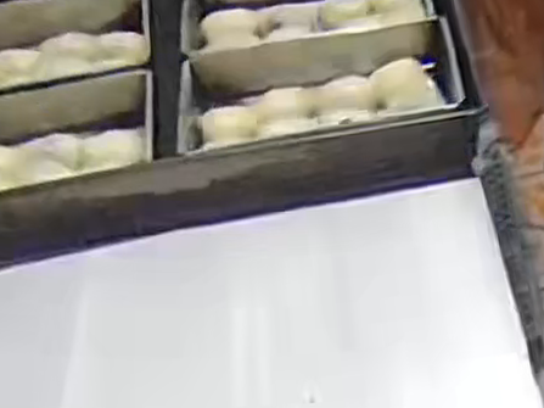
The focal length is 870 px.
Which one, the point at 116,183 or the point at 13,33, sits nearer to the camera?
the point at 116,183

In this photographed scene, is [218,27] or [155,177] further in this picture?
[218,27]

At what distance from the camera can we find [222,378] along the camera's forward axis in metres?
0.659

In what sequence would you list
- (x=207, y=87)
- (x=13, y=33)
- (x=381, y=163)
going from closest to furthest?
(x=381, y=163)
(x=207, y=87)
(x=13, y=33)

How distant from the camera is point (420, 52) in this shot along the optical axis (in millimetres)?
671

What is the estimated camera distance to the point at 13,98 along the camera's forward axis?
0.692 m

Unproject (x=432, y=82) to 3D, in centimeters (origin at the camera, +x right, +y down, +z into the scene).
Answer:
(12.5, -9.5, 66.9)

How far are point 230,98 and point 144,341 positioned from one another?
0.632 feet

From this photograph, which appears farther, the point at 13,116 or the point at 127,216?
the point at 13,116

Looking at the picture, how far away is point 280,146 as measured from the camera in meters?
0.607

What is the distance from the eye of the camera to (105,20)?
0.768m

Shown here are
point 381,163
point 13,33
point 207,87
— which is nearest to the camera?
point 381,163

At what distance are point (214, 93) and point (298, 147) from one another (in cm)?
11.0

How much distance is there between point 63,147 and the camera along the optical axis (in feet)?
2.227

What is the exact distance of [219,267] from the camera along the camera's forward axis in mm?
636

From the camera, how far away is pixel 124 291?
0.654m

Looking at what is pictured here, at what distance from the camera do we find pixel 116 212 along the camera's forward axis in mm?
634

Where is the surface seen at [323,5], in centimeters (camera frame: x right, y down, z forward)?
(4.2, -16.6, 72.1)

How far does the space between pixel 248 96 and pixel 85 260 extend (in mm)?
170

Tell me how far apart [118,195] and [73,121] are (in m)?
0.120

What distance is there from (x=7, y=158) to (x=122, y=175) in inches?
4.70

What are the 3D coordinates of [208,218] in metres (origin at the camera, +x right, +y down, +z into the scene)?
(-0.044, 0.010, 0.640)

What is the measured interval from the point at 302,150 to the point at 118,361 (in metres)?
0.208
